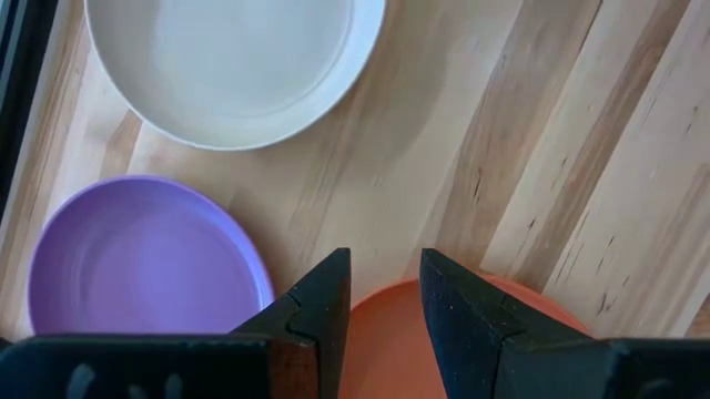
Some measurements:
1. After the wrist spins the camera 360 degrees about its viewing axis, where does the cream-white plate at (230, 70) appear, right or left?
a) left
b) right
a)
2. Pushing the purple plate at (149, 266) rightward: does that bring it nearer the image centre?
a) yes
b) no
a)
